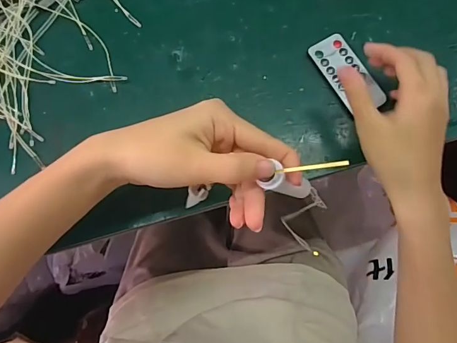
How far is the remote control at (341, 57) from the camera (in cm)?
38.1
